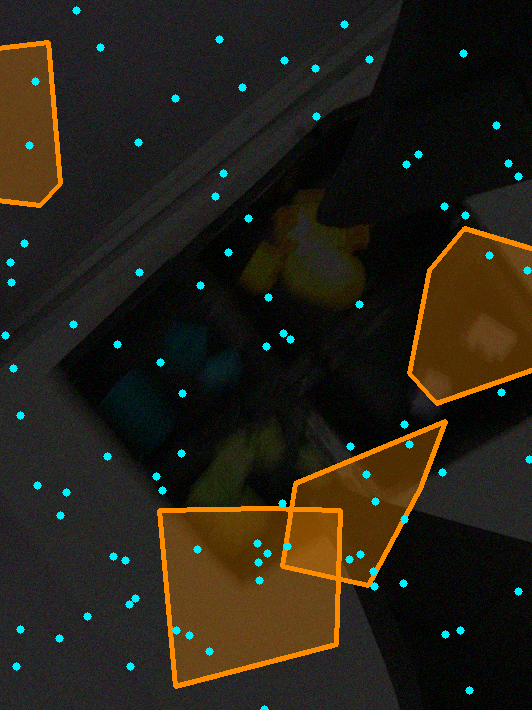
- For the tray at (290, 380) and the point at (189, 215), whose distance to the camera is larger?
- That's the point at (189, 215).
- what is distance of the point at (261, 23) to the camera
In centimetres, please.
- Maybe 31 cm.
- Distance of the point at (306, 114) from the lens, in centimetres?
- Approximately 37 cm.
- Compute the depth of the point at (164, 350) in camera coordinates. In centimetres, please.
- About 42 cm.
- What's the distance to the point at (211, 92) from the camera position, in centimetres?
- I'd say 35 cm.
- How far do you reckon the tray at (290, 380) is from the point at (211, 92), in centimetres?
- Roughly 23 cm in a straight line.
